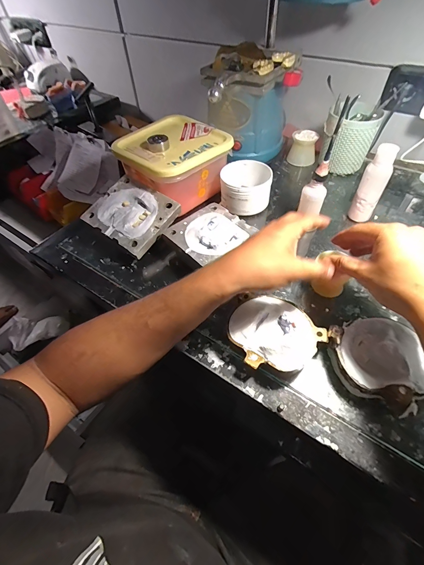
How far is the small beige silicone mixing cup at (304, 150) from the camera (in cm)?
61.5
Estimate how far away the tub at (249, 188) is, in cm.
51.2
